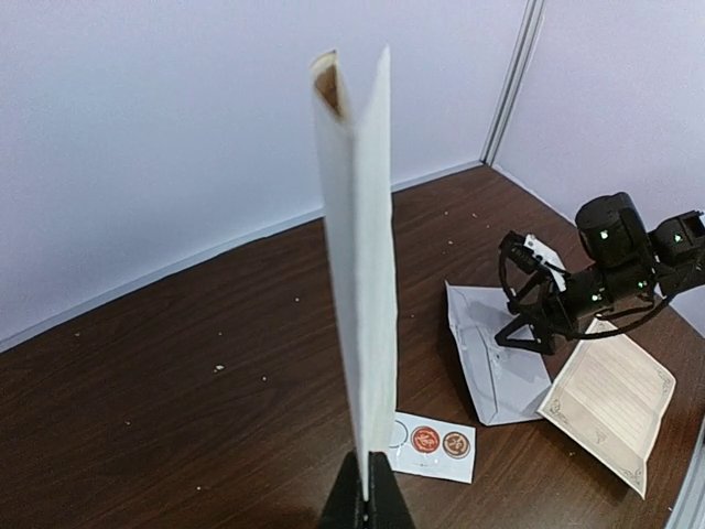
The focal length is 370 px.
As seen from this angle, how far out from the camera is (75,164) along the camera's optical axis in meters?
0.33

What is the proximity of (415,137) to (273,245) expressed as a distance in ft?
1.16

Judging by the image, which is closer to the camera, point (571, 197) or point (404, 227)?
point (404, 227)

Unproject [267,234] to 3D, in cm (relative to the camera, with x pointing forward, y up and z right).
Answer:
(57.0, 6.6, -15.0)

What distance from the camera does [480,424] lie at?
0.39 m

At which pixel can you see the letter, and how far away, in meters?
[611, 398], 0.423 meters

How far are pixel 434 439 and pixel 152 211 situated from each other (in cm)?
44.9

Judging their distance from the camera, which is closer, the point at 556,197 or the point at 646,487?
the point at 646,487

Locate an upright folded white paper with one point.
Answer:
(358,277)

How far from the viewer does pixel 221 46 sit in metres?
0.36

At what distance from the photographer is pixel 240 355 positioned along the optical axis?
0.41 meters

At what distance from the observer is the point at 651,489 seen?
32.7 cm

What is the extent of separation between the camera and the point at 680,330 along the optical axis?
539mm

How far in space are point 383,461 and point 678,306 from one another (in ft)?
2.70

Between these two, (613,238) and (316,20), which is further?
(316,20)

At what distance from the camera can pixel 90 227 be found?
1.263 ft

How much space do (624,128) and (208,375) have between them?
2.795 ft

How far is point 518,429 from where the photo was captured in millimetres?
388

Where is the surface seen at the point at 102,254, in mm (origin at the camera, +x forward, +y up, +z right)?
(417, 30, -350)

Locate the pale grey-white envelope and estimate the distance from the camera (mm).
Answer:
(495, 369), 442 mm
